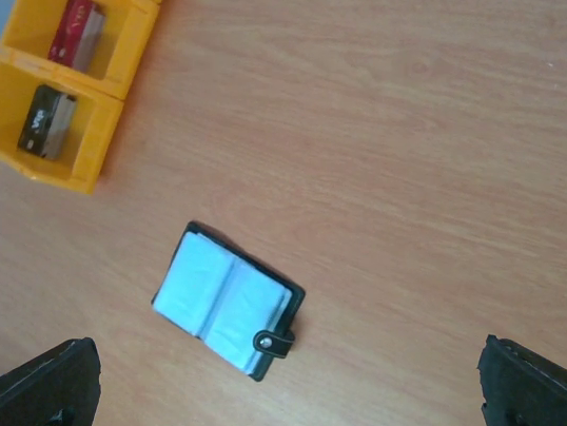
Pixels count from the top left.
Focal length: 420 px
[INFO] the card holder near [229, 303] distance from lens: 42.2 cm
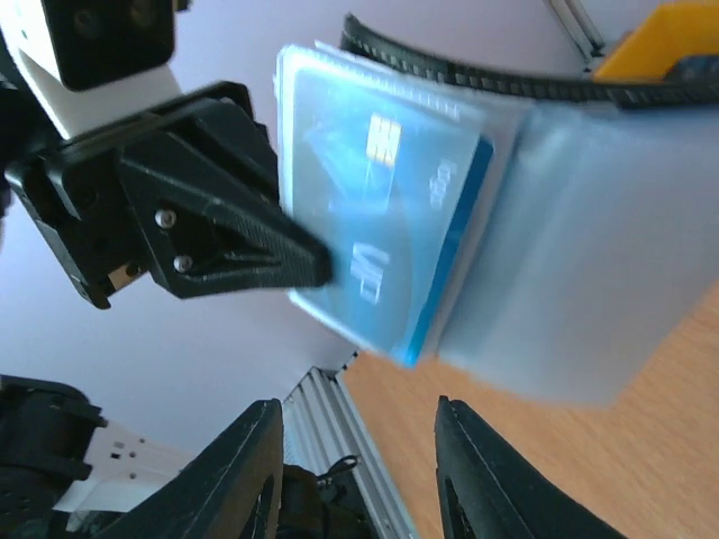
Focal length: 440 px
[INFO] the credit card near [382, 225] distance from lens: 12.0 cm
